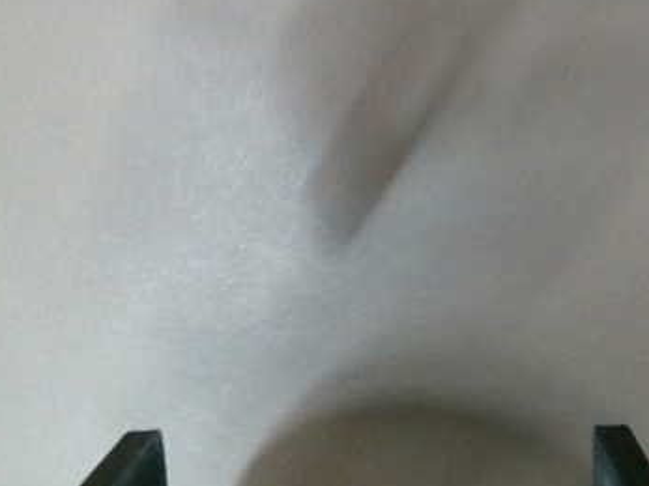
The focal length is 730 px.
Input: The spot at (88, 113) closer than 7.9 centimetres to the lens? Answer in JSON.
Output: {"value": false}
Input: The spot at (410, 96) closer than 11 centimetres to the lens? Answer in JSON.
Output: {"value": false}
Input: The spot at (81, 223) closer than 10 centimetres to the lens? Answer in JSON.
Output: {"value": false}
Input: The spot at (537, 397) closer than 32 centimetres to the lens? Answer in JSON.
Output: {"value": true}
